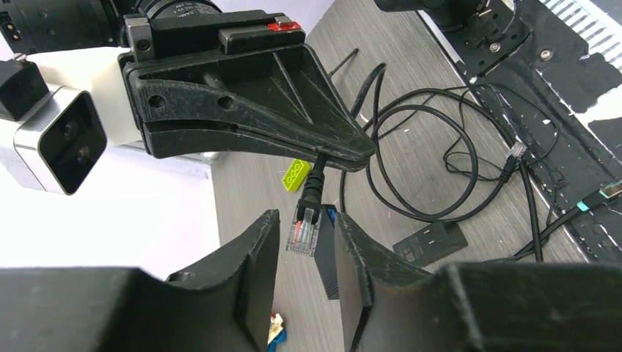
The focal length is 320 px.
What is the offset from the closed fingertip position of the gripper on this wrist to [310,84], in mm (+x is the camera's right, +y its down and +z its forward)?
(2, -73, 38)

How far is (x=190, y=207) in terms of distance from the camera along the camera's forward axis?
0.901 m

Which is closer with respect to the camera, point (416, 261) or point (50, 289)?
point (50, 289)

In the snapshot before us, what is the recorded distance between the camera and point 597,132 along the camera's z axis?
29.3 cm

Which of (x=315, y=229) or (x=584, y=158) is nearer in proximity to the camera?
(x=315, y=229)

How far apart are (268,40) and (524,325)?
17.5cm

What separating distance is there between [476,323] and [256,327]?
6.1 cm

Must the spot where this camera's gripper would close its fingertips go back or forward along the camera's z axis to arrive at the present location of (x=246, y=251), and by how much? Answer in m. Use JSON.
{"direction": "back", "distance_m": 0.059}

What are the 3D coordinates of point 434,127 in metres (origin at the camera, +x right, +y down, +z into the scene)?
(0.167, -0.067, 0.426)

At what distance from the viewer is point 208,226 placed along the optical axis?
0.902 meters

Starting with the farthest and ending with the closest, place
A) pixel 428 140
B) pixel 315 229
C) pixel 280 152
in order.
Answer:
pixel 428 140 → pixel 280 152 → pixel 315 229

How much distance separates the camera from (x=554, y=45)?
1.084ft

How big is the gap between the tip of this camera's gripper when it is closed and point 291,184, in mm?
474

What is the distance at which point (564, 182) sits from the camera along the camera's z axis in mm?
308

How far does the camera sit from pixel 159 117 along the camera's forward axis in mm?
156

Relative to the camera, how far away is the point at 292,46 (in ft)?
0.597

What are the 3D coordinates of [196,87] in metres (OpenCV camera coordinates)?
(-0.054, -0.043, 0.150)

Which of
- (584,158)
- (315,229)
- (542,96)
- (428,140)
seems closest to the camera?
(315,229)

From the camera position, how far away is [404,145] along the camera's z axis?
45.8 cm

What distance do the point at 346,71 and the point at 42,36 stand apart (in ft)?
1.543

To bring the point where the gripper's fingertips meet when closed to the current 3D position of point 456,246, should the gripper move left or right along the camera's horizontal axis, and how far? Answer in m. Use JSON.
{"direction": "right", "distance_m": 0.166}

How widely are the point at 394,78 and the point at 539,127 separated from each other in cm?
22.0

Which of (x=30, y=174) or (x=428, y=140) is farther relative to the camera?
(x=428, y=140)

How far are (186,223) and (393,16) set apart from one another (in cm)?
70.8

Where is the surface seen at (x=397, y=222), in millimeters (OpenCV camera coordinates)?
(123, 63, 447)

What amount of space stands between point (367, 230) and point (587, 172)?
27.1 cm

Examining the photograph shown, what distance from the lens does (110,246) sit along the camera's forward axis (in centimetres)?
72.1
